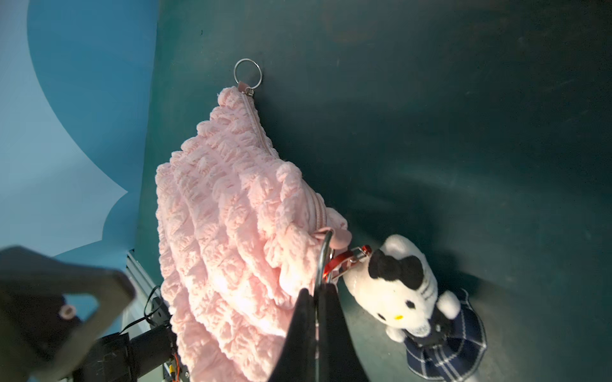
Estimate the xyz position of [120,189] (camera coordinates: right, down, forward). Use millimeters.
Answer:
(-505, 20, 585)

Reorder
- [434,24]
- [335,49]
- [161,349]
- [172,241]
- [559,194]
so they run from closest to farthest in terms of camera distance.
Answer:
[559,194]
[434,24]
[172,241]
[335,49]
[161,349]

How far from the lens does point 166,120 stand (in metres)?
0.507

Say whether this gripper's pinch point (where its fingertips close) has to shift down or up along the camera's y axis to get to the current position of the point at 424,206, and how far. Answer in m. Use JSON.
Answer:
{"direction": "up", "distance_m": 0.031}

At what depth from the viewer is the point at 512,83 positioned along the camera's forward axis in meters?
0.156

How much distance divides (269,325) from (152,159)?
0.564 meters

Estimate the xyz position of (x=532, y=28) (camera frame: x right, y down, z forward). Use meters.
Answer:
(0.160, -0.101, 0.150)

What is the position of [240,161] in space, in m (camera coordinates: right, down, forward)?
(-0.061, -0.019, 0.203)

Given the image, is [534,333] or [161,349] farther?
[161,349]

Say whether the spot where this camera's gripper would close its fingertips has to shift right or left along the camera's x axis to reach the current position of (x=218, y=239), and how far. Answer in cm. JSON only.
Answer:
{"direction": "left", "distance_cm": 7.1}

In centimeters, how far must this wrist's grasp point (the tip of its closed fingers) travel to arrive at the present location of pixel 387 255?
7.6

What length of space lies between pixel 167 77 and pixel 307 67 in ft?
1.371

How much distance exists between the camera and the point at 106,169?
0.553 meters

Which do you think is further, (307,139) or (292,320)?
(307,139)

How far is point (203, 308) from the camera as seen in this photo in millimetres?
186

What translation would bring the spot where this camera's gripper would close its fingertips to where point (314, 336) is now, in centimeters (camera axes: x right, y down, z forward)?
(0.3, -0.3, -2.4)

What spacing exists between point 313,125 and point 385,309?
0.616ft

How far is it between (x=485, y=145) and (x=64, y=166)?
77.2 cm

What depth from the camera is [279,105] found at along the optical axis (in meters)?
0.290

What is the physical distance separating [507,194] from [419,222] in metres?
0.062

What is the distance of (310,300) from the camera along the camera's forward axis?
8.8cm

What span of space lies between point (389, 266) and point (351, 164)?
0.112 m

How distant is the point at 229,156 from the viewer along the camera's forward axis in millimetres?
214

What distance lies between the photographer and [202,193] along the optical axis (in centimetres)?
20.6

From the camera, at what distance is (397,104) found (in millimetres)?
201

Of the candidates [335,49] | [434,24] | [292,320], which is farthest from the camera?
[335,49]
